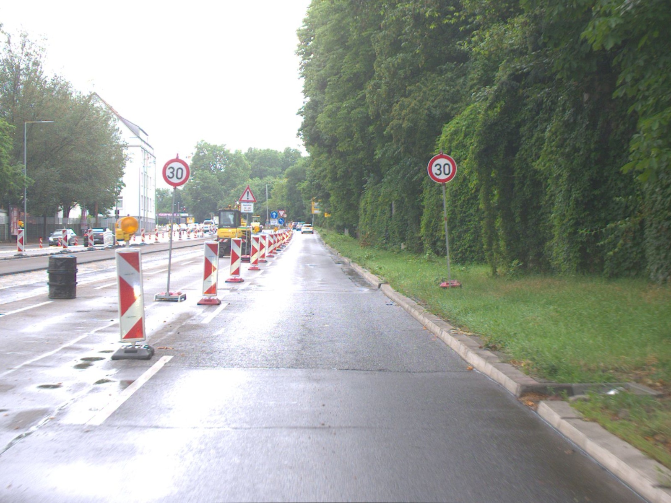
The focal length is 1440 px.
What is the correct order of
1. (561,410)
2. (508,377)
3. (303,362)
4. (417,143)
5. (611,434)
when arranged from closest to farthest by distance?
(611,434), (561,410), (508,377), (303,362), (417,143)

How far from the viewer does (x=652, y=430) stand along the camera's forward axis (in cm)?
974

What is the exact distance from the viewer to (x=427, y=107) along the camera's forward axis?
166 feet

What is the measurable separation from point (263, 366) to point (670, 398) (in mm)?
5438

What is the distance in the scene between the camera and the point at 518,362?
15.2 metres

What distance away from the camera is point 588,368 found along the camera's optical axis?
13.5m

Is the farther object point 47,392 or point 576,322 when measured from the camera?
point 576,322

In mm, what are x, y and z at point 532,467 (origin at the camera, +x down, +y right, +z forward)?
(1369, 1254, 9158)

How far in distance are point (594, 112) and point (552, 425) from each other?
737 inches

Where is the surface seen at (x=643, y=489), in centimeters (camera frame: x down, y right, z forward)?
(136, 178, 830)

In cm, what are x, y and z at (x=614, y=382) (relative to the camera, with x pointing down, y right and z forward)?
(119, 255, 1314)

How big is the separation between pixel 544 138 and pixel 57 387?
830 inches

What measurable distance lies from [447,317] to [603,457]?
46.3 ft

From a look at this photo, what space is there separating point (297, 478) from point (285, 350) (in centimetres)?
937

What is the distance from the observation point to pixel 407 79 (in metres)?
55.0

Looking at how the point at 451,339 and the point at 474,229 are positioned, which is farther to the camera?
the point at 474,229

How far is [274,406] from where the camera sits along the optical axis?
12.1 m

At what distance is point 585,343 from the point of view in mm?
15626

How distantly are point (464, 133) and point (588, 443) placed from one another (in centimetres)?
3592

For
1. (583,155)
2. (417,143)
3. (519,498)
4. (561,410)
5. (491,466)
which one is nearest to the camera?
(519,498)

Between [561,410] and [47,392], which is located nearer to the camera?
[561,410]

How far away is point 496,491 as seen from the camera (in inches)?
328

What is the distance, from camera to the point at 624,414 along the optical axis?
10900 millimetres
